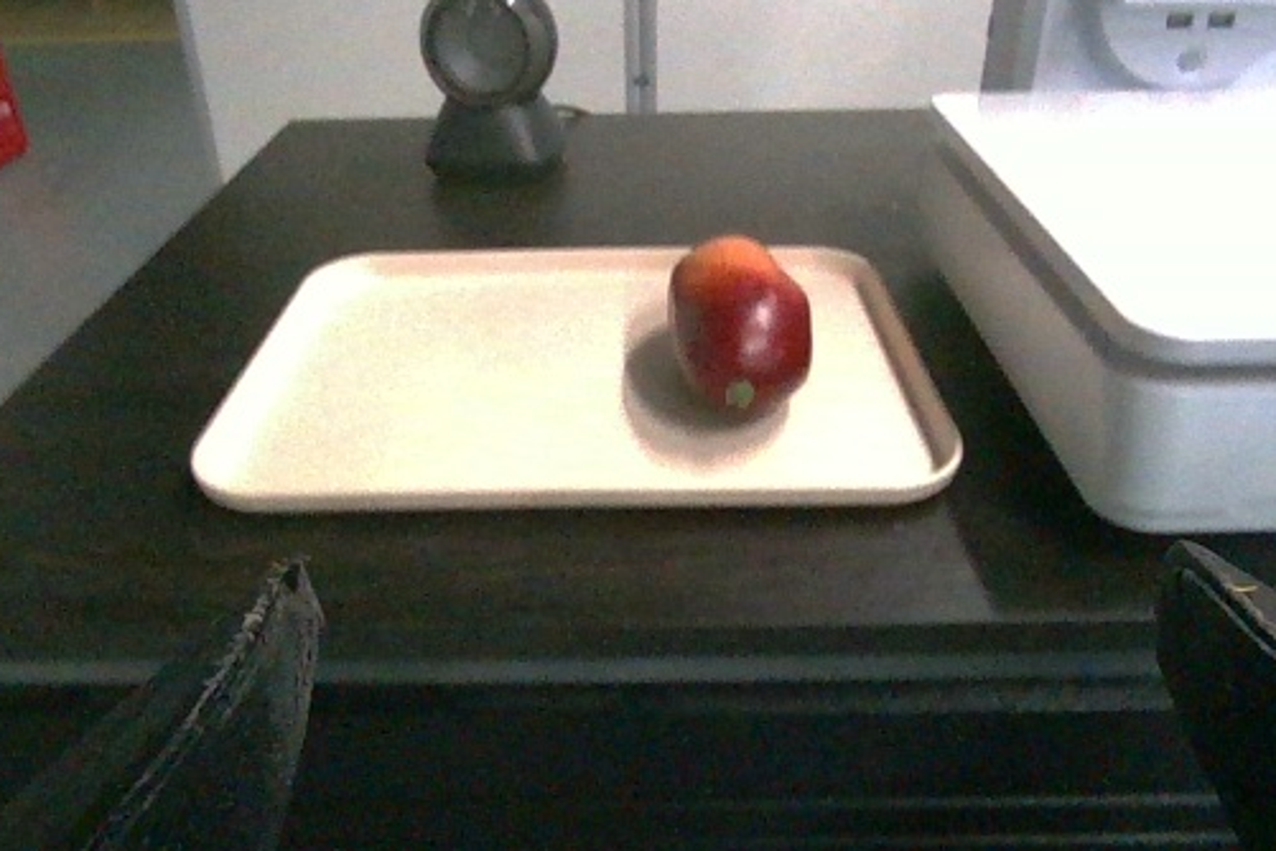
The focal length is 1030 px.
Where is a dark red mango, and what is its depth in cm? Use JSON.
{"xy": [739, 322], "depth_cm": 41.1}
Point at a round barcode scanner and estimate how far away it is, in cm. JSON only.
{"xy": [492, 62], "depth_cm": 69.2}
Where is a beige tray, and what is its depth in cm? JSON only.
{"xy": [464, 396], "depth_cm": 46.1}
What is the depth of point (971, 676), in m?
0.341
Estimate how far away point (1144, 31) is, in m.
0.597
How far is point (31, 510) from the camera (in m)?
0.396
